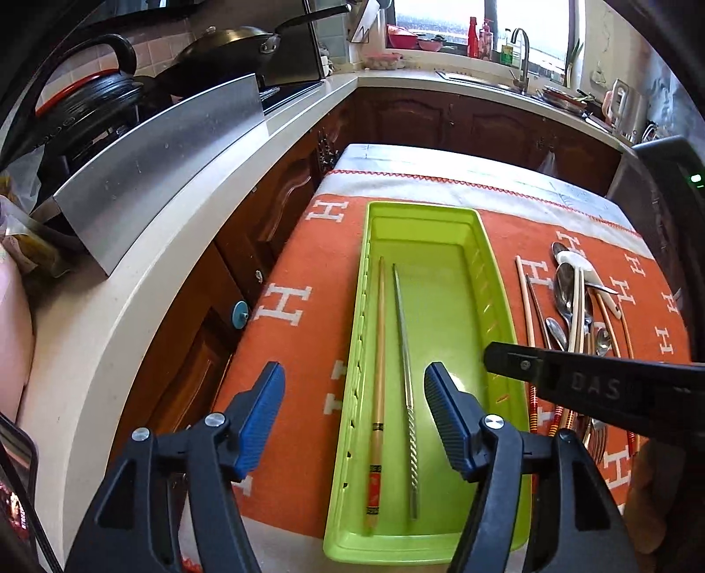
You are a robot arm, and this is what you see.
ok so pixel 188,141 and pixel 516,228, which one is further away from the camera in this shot Pixel 516,228
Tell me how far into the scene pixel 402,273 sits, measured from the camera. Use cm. 26.2 centimetres
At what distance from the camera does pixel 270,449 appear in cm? 17.1 centimetres
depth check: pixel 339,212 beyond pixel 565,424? Yes
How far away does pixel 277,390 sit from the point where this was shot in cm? 10.5 centimetres
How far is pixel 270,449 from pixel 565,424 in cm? 23.2 centimetres
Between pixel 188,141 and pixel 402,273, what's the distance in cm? 27.3 centimetres
